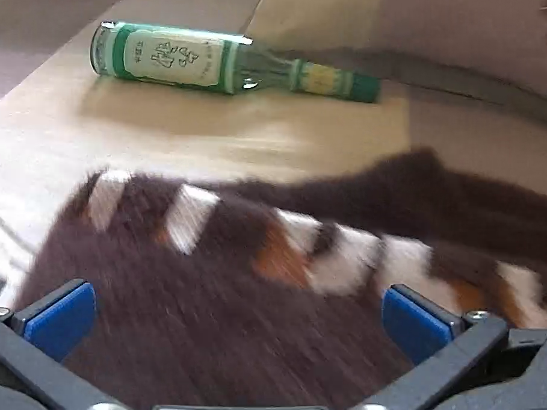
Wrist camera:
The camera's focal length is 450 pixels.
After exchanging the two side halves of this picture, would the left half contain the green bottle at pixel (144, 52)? no
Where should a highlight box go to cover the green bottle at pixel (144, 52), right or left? left
